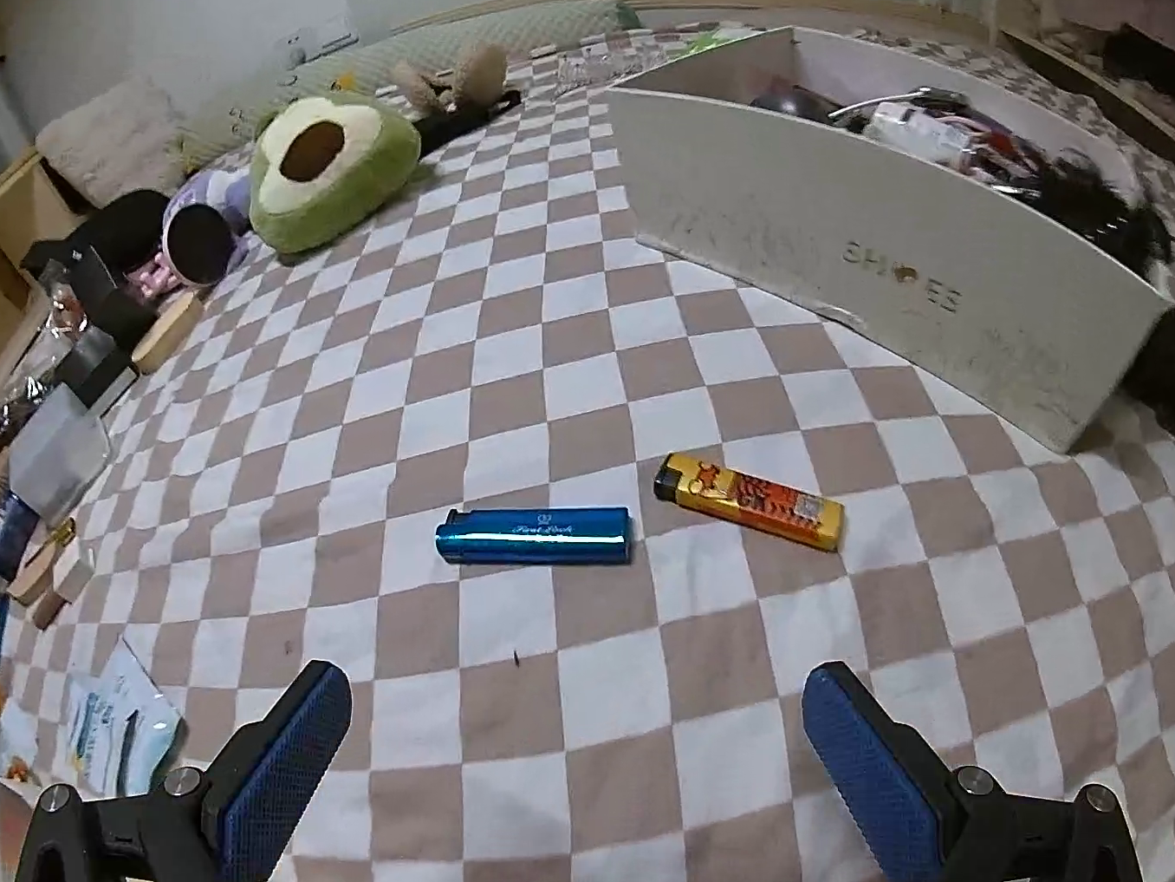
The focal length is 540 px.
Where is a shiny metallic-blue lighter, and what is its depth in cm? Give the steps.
Position in the image: (553, 536)
Endpoints: (436, 535), (632, 535)
Span in the image = 632 - 436 = 196 px
Actual span ≈ 8.1 cm
Distance = focal length · actual span / span in the image = 540 · 8.1 / 196 = 22.3 cm
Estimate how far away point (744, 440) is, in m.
0.233
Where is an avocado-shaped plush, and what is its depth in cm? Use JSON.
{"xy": [336, 153], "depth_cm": 34.3}
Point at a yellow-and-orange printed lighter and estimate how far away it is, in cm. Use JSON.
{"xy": [711, 489], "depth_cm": 21.0}
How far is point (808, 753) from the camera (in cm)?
16.0
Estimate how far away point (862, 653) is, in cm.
17.3
